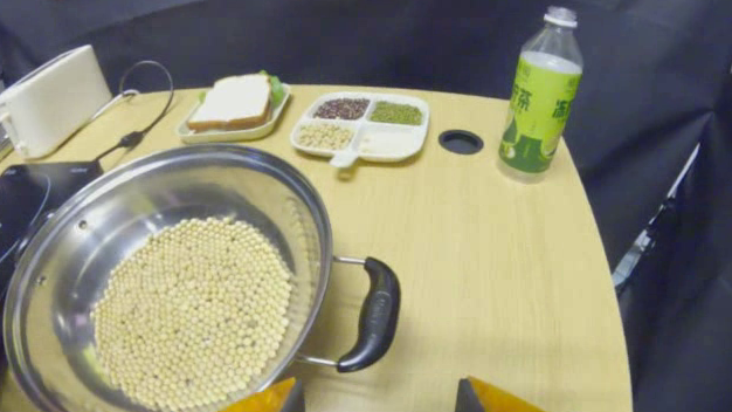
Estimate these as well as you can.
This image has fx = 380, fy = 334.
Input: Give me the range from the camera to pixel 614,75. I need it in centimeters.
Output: It's roughly 56.4 centimeters from the lens.
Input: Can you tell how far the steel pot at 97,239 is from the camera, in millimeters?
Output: The steel pot at 97,239 sits about 300 millimeters away.
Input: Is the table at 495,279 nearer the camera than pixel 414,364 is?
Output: No
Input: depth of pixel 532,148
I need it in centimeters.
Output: Close to 35.9 centimeters.
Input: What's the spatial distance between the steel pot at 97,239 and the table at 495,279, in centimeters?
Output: Somewhere around 37.3 centimeters.
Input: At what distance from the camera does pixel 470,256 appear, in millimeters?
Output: About 317 millimeters.
